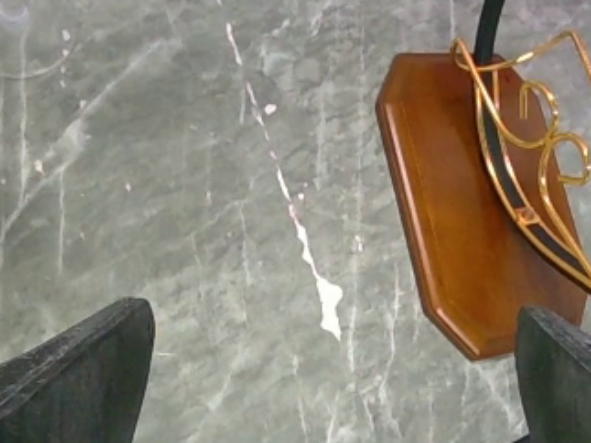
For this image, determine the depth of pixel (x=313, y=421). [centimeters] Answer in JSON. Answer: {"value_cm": 41.5}
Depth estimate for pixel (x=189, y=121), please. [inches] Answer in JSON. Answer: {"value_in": 17.3}
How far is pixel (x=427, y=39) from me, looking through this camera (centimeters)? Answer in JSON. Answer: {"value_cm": 52.2}
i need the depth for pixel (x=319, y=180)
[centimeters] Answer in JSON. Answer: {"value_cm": 46.0}
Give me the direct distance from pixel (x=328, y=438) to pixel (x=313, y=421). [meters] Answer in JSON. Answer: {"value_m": 0.013}
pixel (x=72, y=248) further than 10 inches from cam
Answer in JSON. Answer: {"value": true}
